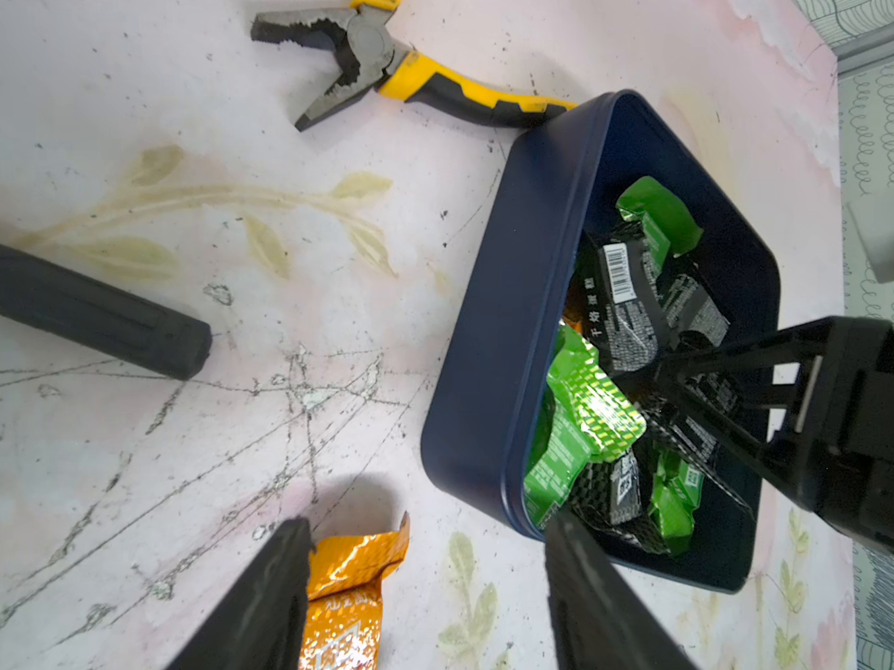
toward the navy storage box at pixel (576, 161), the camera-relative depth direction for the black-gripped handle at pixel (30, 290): farther
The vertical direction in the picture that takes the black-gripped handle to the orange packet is down.
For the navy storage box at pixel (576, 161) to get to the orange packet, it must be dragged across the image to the left.
